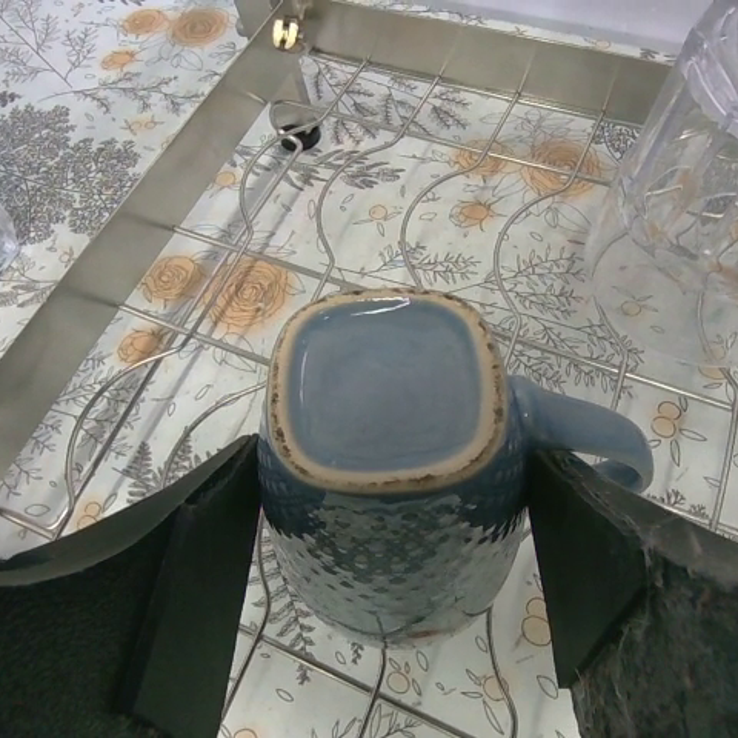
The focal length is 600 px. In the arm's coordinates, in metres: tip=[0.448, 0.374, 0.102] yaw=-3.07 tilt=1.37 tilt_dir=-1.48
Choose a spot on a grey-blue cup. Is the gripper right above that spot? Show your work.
Grey-blue cup: pixel (398, 431)
Where the gripper would land: (396, 451)
Error right in the image ≈ 0.005 m
Error up in the image ≈ -0.015 m, ignoring height (the point only appears above the landing spot because of the viewpoint)
Image right, in the arm's axes = (cos(yaw), sin(yaw)) = (cos(-3.07), sin(-3.07)) = (-0.997, -0.072)
Image up, in the arm's axes = (-sin(yaw), cos(yaw)) = (0.072, -0.997)
Move = error right · image right + error up · image up = 0.005 · (-0.997, -0.072) + (-0.015) · (0.072, -0.997) = (-0.006, 0.015) m
Goal = tip + move = (0.448, 0.374) + (-0.006, 0.015) = (0.442, 0.389) m
Distance to move = √((-0.006)² + 0.015²) = 0.016 m
Lined up (within 0.02 m)? 0.016 < 0.02, so yes
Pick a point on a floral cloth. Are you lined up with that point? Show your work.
Floral cloth: pixel (63, 96)
Where the gripper would land: (396, 451)
Error right in the image ≈ -0.217 m
Error up in the image ≈ 0.272 m
Image right, in the arm's axes = (cos(yaw), sin(yaw)) = (cos(-3.07), sin(-3.07)) = (-0.997, -0.072)
Image up, in the arm's axes = (-sin(yaw), cos(yaw)) = (0.072, -0.997)
Move = error right · image right + error up · image up = -0.217 · (-0.997, -0.072) + 0.272 · (0.072, -0.997) = (0.236, -0.256) m
Goal = tip + move = (0.448, 0.374) + (0.236, -0.256) = (0.684, 0.118) m
Distance to move = √(0.236² + (-0.256)²) = 0.348 m
Lined up (within 0.02 m)? 0.348 ≥ 0.02, so no
